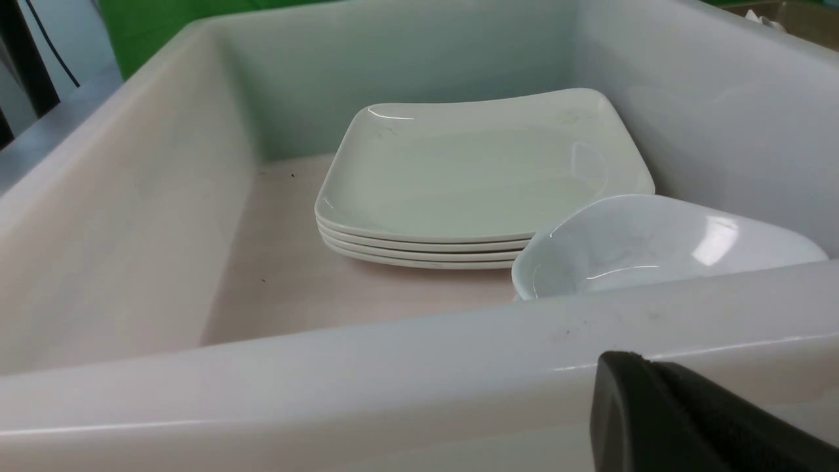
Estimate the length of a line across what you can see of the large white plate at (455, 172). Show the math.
Real size ≈ 24.1 cm
Edges: (324, 182), (640, 156)
Apparent size = √((640 − 324)² + (182 − 156)²) = 317 px
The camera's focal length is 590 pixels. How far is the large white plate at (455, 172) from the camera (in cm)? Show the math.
Depth = focal length × real size / apparent size = 590 × 24.1 / 317 = 44.9 cm
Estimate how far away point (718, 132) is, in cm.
36.9
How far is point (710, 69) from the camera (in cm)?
37.1
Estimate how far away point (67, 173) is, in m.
0.286
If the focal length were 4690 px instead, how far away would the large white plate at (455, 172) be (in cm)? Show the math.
Depth = focal length × real size / apparent size = 4690 × 24.1 / 317 = 356.6 cm
